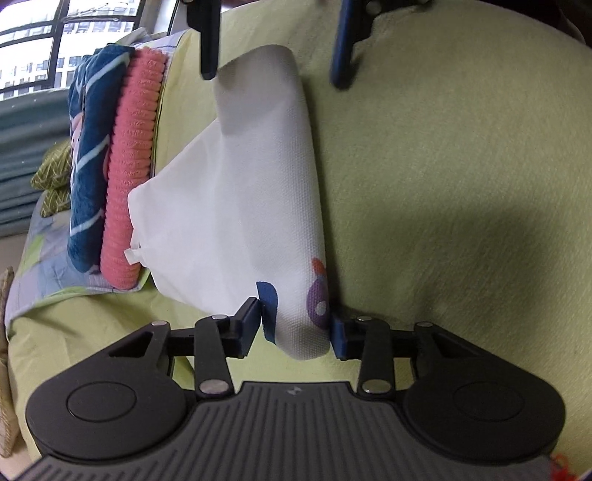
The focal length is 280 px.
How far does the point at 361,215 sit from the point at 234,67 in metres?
0.113

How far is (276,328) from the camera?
14.3cm

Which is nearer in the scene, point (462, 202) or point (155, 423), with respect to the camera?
point (155, 423)

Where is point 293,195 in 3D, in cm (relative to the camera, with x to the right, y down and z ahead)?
(-0.2, -2.3, 13.9)

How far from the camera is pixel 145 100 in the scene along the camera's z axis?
366mm

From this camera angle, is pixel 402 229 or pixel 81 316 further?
pixel 81 316

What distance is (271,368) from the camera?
0.219 meters

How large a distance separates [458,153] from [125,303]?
0.654 metres

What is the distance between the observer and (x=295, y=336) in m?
0.138

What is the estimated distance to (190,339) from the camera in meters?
0.091

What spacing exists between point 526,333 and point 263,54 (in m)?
0.182

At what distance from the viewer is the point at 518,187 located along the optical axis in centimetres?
7.6

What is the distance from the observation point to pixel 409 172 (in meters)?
0.111

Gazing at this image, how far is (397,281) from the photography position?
0.396 ft

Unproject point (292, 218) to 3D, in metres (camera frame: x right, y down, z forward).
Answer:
(-0.003, -0.012, 0.141)

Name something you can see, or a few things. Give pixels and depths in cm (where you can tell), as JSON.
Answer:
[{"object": "yellow-green sheet", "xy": [444, 185], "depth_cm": 10.0}, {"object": "white fabric shopping bag", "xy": [255, 207]}, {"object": "patchwork quilt", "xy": [44, 255]}, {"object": "window", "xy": [48, 41]}]

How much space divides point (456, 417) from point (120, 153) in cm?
51.9

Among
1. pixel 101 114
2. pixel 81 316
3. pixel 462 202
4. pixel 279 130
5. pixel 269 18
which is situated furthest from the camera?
pixel 81 316
